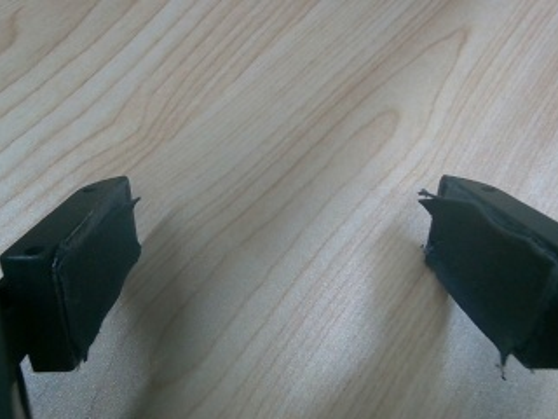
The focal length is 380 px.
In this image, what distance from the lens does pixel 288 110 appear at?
123 mm

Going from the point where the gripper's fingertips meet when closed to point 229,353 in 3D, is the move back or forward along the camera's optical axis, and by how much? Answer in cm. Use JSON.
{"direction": "back", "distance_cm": 1.9}

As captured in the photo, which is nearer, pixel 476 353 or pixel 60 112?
pixel 476 353

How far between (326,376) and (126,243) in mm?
58

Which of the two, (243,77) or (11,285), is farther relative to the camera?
(243,77)

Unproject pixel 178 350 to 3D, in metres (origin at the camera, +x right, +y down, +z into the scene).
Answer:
(-0.025, 0.035, 0.092)

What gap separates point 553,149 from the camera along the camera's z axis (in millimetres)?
122

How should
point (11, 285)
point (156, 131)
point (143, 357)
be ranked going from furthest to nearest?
1. point (156, 131)
2. point (143, 357)
3. point (11, 285)

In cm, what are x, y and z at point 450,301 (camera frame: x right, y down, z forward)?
(4.5, 2.4, 10.2)

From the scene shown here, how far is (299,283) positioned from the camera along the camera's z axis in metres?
0.101

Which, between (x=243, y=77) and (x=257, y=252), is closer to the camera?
(x=257, y=252)

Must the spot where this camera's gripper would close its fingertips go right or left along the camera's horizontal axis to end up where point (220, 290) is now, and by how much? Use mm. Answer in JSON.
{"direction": "left", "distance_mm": 19}

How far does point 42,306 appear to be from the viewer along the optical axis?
6.2cm

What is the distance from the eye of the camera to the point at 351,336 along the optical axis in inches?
3.79

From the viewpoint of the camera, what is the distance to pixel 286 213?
0.356ft

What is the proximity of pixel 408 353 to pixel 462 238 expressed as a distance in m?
0.033

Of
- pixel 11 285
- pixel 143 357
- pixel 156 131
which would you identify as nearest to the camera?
pixel 11 285

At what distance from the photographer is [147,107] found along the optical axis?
0.121 metres

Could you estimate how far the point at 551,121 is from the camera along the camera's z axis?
0.126m

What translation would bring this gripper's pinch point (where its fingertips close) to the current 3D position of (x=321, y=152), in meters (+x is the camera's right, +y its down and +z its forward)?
(0.010, -0.019, 0.005)

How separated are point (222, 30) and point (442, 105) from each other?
0.080 metres

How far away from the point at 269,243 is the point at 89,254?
1.89 inches

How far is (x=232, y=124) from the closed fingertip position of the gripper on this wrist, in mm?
35

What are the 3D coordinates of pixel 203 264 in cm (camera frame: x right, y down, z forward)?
(-2.1, 1.5, 10.1)

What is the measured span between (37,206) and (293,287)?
7.7 centimetres

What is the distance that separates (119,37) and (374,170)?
100mm

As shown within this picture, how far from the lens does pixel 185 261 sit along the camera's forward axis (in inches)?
3.99
